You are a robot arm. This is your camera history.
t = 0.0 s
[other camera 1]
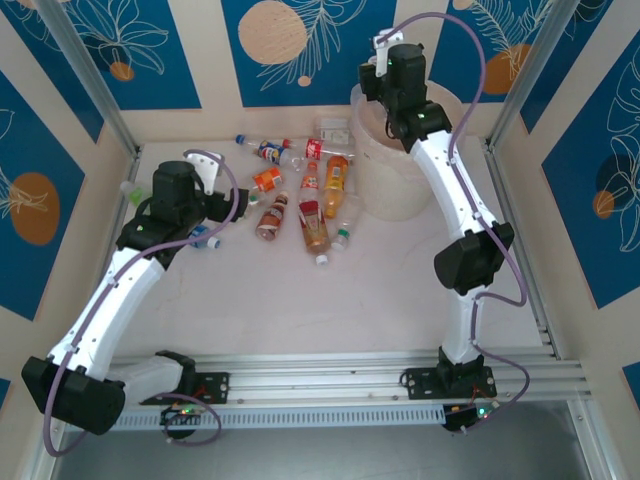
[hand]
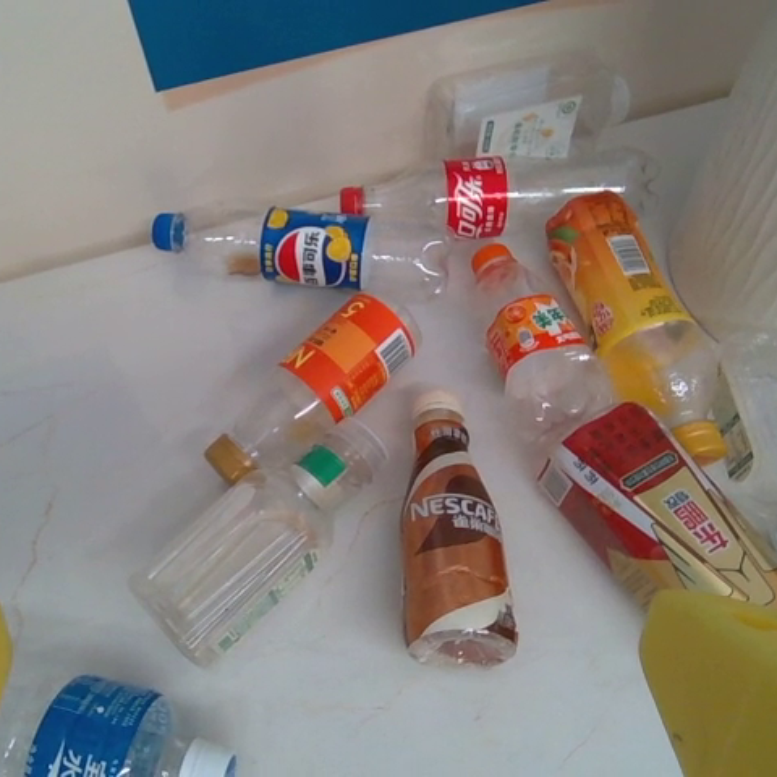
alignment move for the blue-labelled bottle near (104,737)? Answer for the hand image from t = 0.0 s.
left by 0.098 m and down by 0.196 m

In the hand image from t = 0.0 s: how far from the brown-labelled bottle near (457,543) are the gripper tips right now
0.248 m

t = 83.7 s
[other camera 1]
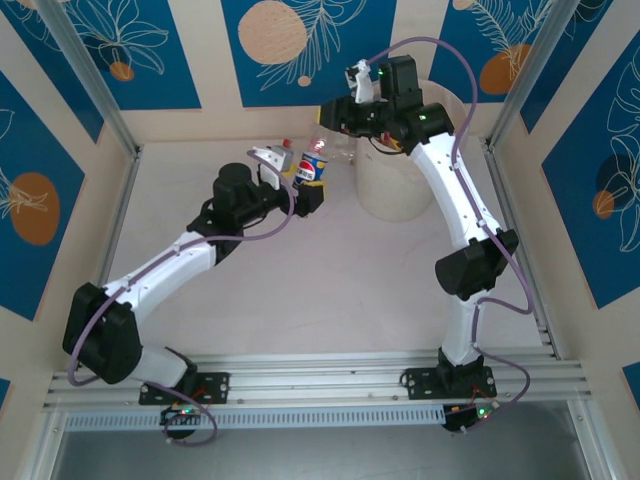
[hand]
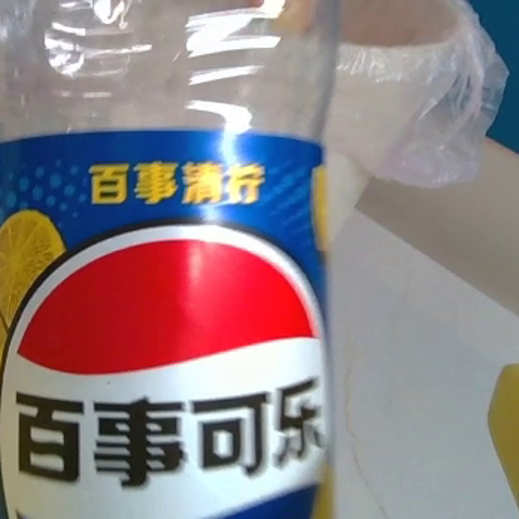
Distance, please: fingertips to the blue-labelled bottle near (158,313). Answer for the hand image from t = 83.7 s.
0.027 m

